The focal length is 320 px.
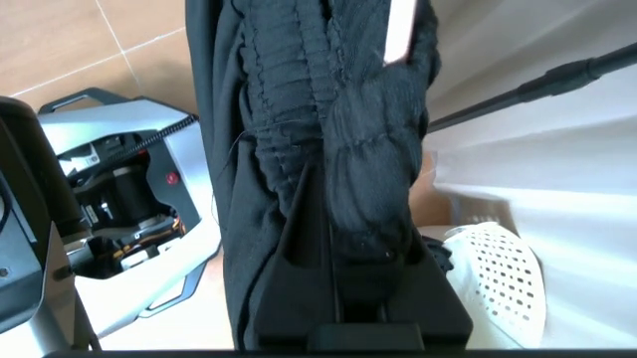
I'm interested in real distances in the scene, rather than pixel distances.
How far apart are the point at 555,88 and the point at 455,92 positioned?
534 millimetres

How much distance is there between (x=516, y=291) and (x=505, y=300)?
5.7 cm

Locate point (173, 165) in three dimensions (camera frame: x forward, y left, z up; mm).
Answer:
(843, 373, 41)

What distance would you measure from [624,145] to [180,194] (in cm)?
95.3

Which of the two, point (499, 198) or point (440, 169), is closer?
point (499, 198)

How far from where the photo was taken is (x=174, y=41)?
1.09 meters

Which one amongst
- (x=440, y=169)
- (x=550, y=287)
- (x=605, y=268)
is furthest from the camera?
(x=440, y=169)

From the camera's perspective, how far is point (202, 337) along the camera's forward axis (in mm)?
1116

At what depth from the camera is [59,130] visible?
76.8 centimetres

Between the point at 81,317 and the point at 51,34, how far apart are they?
113.3 cm

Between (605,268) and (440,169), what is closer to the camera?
(605,268)

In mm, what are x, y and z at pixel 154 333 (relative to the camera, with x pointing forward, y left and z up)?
(1087, 549, -522)

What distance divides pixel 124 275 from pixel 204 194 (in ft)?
0.90

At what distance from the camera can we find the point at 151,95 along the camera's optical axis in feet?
3.51

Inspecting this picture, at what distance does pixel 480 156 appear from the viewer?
0.97 m

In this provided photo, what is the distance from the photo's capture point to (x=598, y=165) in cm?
61.1

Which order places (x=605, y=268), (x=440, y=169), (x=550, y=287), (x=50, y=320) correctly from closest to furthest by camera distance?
(x=50, y=320), (x=605, y=268), (x=550, y=287), (x=440, y=169)

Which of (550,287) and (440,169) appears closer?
(550,287)

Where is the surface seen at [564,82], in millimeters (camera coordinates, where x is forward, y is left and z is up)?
(371, -294, 117)

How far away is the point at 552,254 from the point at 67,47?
1.58 metres

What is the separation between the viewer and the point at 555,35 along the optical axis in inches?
21.65

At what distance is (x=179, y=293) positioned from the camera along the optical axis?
0.85 metres

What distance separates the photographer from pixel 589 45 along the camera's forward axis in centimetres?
49.5
